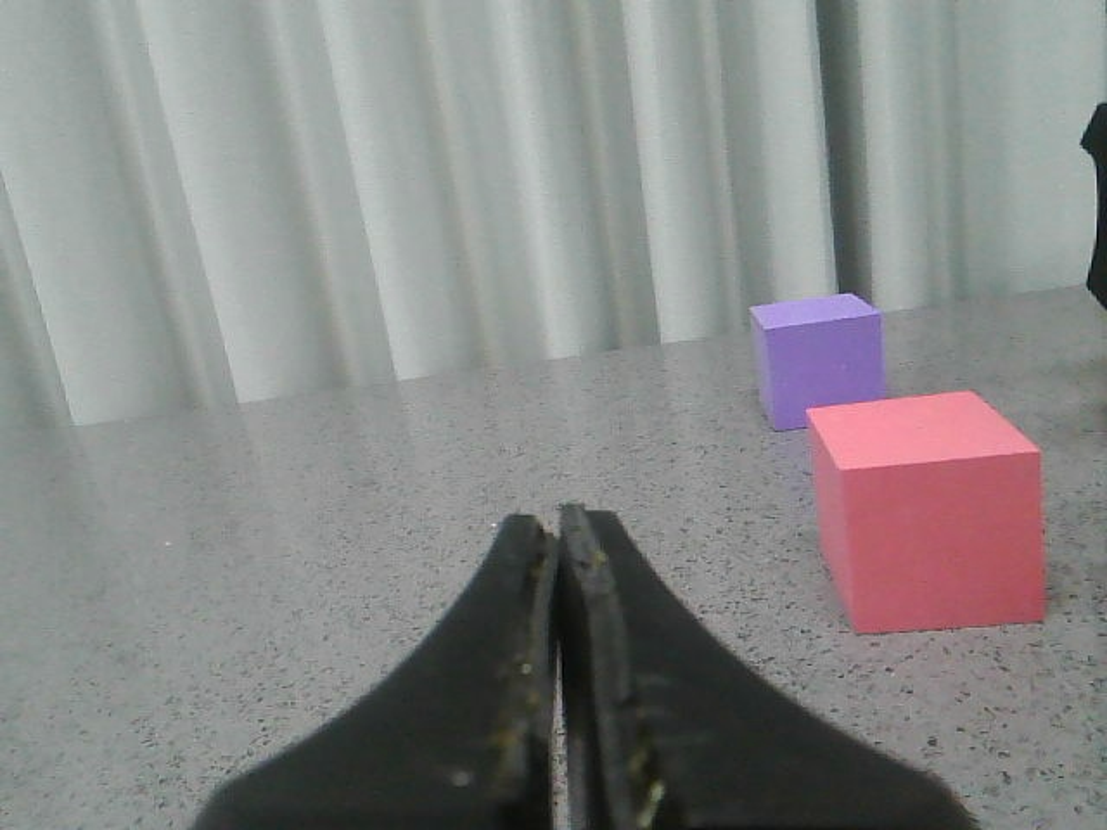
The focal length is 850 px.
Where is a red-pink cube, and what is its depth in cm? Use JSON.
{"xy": [927, 479], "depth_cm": 27.0}
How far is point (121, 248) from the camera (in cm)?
73.1
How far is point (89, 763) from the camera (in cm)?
29.0
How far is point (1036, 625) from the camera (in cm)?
27.8
